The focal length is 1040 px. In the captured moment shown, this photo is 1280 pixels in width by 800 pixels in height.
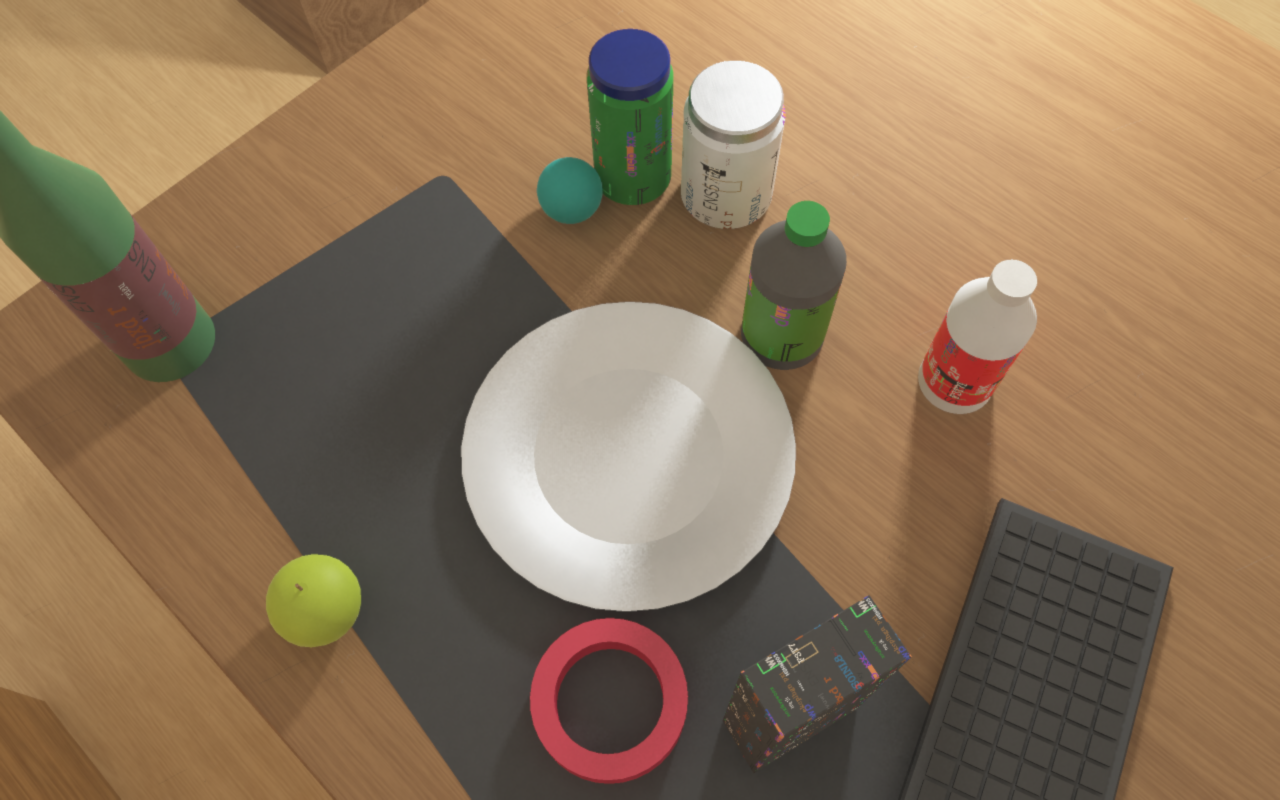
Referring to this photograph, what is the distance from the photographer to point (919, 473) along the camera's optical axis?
81.4cm

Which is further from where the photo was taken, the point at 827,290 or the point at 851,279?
the point at 851,279

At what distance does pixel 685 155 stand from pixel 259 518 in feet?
1.465

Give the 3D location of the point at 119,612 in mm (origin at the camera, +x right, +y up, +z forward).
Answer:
(-695, -284, 1391)

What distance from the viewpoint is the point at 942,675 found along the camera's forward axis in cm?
73.5

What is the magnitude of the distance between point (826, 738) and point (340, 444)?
433mm

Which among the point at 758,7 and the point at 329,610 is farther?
the point at 758,7

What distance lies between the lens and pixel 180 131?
5.717 feet

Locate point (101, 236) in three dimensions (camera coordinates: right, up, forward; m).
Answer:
(-0.364, 0.110, 0.704)

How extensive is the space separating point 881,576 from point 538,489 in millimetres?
268

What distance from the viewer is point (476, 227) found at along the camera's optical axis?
920 mm

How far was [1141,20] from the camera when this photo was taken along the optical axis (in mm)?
1014

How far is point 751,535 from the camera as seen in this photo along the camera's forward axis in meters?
0.777

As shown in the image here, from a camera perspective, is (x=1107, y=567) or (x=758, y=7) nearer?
(x=1107, y=567)

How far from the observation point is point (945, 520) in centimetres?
79.7

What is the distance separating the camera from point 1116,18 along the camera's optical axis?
101.6 cm

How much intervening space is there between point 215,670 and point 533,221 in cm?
81.1

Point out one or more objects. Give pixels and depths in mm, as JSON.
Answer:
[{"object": "jar", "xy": [631, 115], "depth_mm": 815}, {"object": "bottle", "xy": [980, 338], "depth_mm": 738}]
